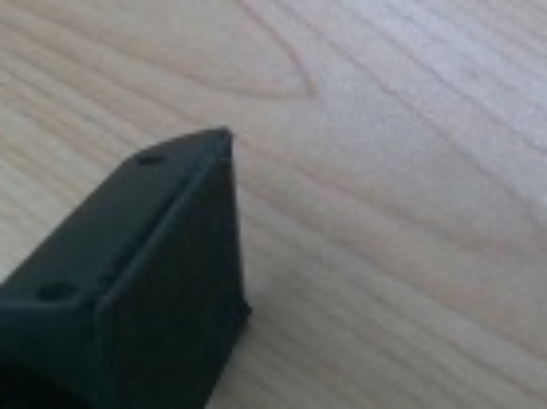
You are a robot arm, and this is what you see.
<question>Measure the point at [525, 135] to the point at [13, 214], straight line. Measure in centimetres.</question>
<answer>I get 6.8 centimetres.</answer>
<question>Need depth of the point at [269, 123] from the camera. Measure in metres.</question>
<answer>0.120 metres, roughly.</answer>
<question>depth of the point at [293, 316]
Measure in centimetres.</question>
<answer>I'd estimate 10.8 centimetres.</answer>
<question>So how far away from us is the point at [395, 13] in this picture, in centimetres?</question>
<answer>Around 12.4 centimetres.</answer>
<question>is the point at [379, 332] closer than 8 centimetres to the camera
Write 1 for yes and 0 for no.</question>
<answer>0</answer>
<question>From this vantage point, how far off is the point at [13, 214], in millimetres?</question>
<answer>It's roughly 122 millimetres from the lens.</answer>
